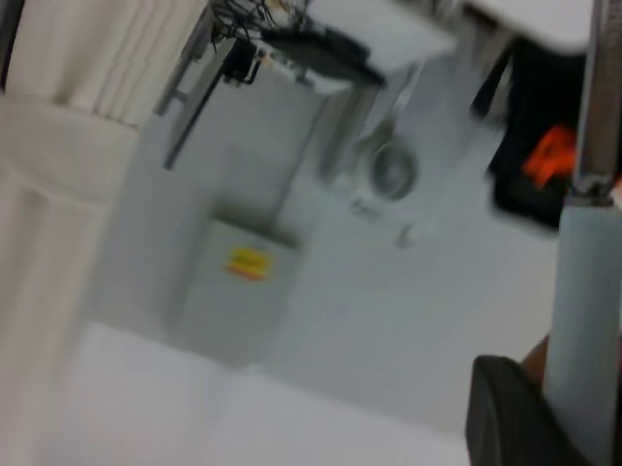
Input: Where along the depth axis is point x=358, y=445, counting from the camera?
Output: The depth of point x=358, y=445 is 11.4 feet.
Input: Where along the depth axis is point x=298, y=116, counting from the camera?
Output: The depth of point x=298, y=116 is 10.0 feet.
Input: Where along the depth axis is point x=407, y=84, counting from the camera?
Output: The depth of point x=407, y=84 is 8.5 feet.
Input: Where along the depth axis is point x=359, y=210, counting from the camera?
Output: The depth of point x=359, y=210 is 10.5 feet.
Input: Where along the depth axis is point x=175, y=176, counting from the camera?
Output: The depth of point x=175, y=176 is 10.0 feet.
